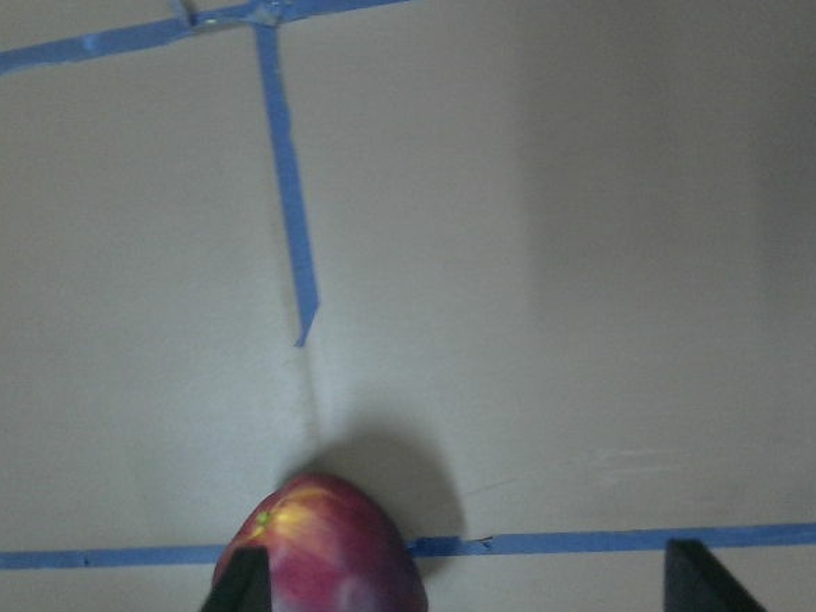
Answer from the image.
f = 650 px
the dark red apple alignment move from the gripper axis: 4 cm left; 6 cm down.
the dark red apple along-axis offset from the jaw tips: 10 cm.
